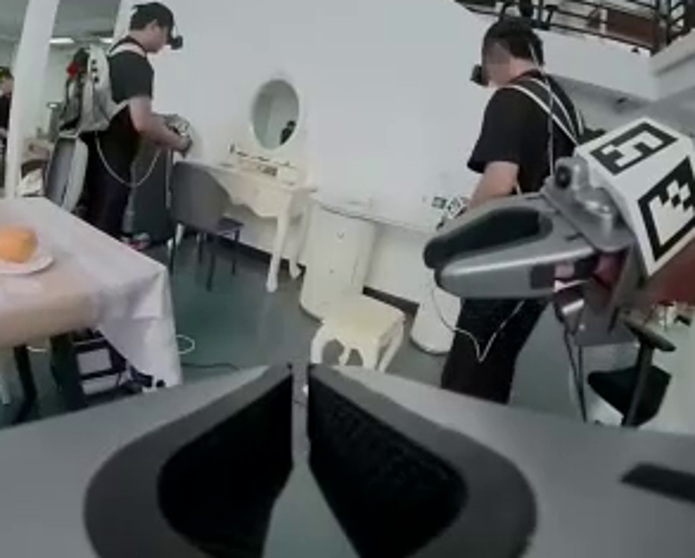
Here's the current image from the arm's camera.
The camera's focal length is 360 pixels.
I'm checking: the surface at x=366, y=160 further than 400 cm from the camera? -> Nope.
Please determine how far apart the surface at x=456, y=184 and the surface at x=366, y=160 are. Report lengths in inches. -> About 27.2 in.
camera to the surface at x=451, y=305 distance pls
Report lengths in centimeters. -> About 219.5 cm.
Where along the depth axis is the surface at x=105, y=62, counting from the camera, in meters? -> About 1.261 m.
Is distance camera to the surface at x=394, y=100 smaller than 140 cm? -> Nope.
